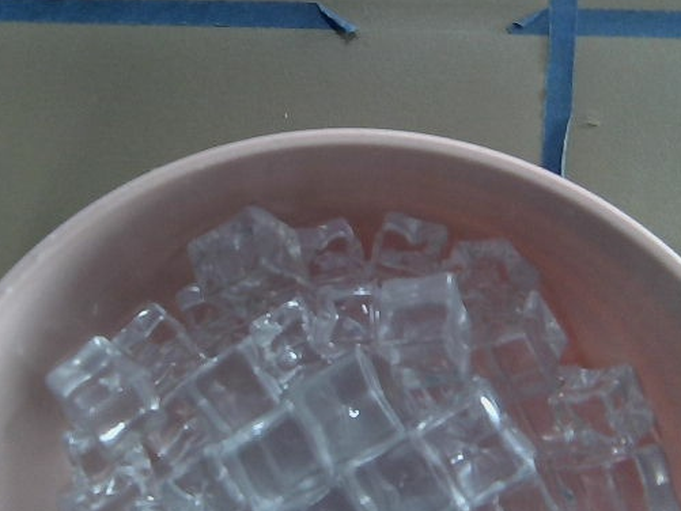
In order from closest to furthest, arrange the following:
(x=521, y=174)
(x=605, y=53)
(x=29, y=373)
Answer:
(x=521, y=174) → (x=29, y=373) → (x=605, y=53)

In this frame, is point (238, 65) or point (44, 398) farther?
point (238, 65)

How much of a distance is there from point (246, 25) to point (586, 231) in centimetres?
15.6

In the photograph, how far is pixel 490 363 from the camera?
174mm

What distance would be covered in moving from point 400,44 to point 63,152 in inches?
5.31

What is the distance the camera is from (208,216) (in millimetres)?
160

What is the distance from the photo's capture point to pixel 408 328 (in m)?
0.170

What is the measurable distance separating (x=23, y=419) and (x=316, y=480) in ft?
0.261

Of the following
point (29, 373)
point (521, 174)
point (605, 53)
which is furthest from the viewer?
point (605, 53)

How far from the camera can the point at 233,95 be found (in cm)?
23.7

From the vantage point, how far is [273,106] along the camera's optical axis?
23.6cm

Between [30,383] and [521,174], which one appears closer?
[521,174]

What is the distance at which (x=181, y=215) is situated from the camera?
151mm

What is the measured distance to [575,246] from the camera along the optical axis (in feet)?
0.484

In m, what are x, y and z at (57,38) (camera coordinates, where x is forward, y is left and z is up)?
(0.239, 0.109, 0.084)

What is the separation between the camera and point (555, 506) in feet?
0.558

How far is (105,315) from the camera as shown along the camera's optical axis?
171 mm

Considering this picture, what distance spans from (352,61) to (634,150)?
108 millimetres

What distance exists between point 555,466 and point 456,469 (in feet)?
0.090

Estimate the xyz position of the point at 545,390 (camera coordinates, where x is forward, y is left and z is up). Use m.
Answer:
(0.174, -0.056, -0.037)

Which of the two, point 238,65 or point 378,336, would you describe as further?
point 238,65

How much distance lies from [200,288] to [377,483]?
7.2 centimetres

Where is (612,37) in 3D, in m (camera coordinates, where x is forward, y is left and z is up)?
(0.235, -0.100, 0.080)
